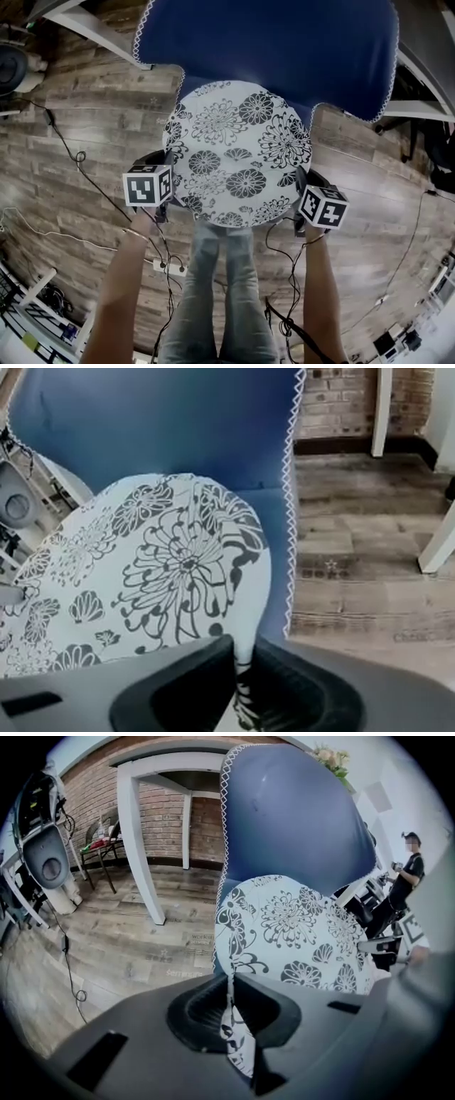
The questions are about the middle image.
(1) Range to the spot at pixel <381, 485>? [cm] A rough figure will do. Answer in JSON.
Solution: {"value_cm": 101}
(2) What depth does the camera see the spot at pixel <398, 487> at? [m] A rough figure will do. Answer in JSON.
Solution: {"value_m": 0.96}
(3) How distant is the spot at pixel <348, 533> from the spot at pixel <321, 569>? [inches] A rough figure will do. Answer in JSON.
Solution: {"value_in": 11}
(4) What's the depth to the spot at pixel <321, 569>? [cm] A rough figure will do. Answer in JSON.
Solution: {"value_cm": 90}
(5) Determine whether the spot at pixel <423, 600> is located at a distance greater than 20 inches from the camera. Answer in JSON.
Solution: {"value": true}
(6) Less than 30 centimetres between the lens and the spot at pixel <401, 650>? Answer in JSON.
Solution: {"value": false}
